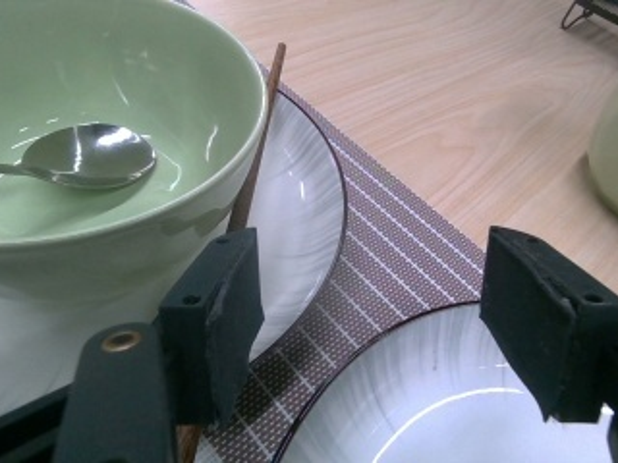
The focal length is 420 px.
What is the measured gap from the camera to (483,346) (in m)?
0.145

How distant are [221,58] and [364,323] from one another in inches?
4.69

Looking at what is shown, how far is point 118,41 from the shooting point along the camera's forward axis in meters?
0.172

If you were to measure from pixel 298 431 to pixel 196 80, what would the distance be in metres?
0.137

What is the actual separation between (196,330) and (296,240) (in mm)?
110

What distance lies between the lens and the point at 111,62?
17.6 cm

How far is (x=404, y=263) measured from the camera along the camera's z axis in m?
0.198

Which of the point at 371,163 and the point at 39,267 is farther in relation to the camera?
the point at 371,163

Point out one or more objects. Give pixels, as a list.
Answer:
- brown chopstick (255,164)

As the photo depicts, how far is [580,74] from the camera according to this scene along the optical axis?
14.11 inches

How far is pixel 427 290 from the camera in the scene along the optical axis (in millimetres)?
190

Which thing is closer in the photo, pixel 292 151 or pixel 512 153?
pixel 292 151

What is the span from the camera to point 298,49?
0.300 metres

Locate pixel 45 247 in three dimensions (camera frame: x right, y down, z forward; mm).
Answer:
(-58, 4, 95)

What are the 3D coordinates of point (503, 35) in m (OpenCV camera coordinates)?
(0.181, -0.182, 0.377)

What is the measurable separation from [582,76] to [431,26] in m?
0.142

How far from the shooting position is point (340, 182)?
0.178 m

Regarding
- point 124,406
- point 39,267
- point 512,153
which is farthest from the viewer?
point 512,153
